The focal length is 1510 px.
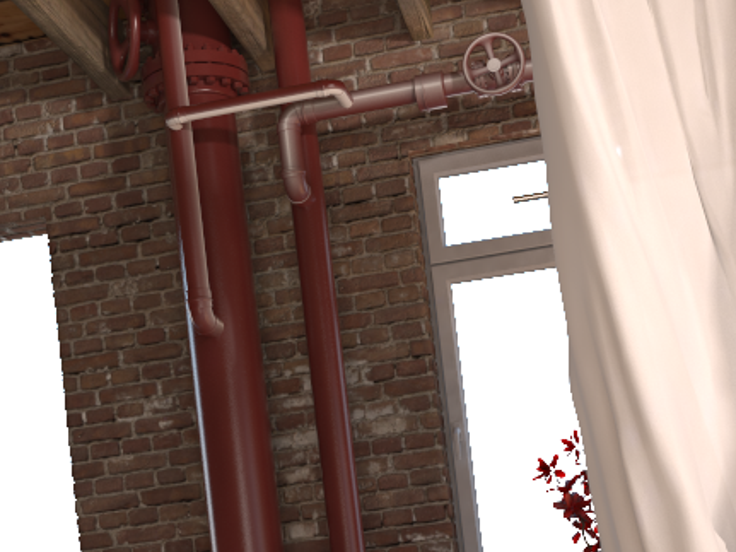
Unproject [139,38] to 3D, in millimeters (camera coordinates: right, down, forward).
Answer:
(-793, -802, 5471)

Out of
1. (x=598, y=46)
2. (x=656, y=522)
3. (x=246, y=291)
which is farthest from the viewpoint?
(x=246, y=291)

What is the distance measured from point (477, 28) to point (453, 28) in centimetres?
9

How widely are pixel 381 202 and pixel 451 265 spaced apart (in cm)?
34

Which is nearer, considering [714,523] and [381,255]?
[714,523]

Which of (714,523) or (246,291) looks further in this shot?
(246,291)

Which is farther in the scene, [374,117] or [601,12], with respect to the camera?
[374,117]

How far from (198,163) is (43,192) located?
31.0 inches

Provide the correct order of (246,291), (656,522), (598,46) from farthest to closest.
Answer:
1. (246,291)
2. (598,46)
3. (656,522)

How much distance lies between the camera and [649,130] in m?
1.88

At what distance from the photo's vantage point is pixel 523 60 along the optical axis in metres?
5.11

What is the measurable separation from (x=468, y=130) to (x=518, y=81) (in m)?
0.53

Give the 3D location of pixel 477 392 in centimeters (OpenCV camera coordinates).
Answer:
(40, 42, 549)

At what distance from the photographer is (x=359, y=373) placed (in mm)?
5505

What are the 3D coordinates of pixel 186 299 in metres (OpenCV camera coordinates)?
(-0.62, 0.09, 5.21)

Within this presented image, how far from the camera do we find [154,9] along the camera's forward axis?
5.64m

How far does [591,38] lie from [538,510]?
12.0ft

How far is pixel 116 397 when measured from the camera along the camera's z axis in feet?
18.7

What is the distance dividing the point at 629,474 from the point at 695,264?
0.93 feet

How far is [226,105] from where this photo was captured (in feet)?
17.1

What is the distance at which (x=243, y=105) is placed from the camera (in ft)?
17.1

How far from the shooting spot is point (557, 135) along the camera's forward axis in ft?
6.12

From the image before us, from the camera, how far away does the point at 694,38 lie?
191cm
